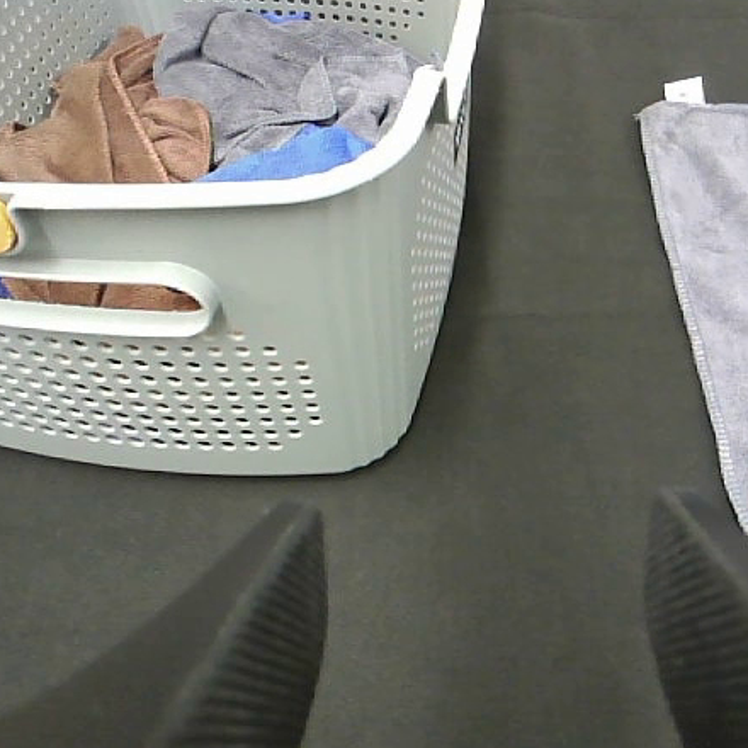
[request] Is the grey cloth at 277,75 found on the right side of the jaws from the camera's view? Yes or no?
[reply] No
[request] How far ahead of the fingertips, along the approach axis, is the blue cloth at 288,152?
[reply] 0.363 m
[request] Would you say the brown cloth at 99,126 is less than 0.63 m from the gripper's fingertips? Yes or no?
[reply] Yes
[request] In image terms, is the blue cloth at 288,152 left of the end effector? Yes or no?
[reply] Yes
